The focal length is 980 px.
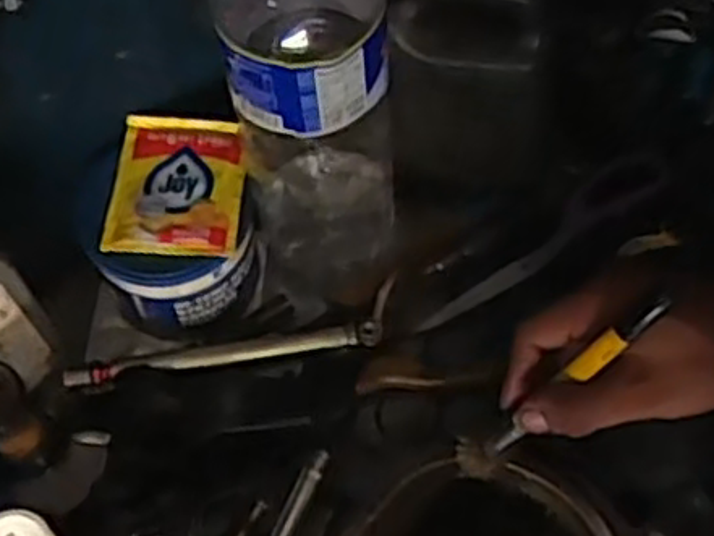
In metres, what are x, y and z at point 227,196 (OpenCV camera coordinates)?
(-0.078, -0.043, 0.596)

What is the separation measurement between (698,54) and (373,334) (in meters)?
0.29

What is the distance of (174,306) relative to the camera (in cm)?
61.0

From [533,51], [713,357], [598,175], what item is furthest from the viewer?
[598,175]

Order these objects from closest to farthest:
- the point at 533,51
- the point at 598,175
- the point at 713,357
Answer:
the point at 713,357 < the point at 533,51 < the point at 598,175

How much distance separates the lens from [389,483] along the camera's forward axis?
23.68 inches

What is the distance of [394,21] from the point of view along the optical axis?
55.9cm

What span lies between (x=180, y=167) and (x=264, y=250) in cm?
9.1

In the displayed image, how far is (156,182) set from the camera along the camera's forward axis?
0.60m

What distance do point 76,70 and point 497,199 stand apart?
28.4 cm

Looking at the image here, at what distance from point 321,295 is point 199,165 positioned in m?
0.12

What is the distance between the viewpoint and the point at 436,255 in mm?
659

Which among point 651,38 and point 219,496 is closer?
point 219,496

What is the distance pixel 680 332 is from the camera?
47.0 centimetres

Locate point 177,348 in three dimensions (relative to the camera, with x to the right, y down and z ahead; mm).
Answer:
(-115, 51, 637)

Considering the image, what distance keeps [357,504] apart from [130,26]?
1.022 feet

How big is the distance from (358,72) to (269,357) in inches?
8.64

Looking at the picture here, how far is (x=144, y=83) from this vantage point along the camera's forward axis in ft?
2.00

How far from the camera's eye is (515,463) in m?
0.57

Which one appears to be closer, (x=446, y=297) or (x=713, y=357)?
(x=713, y=357)

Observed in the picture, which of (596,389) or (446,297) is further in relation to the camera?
(446,297)

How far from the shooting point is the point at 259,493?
0.60 m

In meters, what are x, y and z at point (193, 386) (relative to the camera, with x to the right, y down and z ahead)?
(-0.101, 0.073, 0.616)
